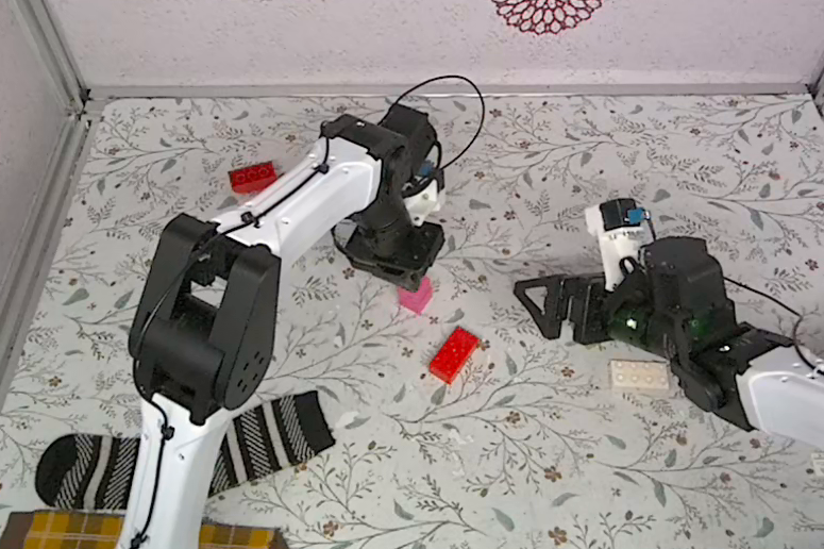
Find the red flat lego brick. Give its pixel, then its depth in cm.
(460, 347), 94.6 cm
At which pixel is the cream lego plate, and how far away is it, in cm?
(621, 373), 92.4 cm
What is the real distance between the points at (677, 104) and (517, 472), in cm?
63.9
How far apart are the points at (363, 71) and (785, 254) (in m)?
0.667
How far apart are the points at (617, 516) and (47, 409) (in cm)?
65.2
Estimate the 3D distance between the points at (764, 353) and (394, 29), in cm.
73.1
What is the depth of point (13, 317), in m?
1.018
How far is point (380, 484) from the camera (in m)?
0.863
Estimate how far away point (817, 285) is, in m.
1.017
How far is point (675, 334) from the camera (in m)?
0.697
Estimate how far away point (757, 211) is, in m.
1.097
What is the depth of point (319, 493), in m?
0.856
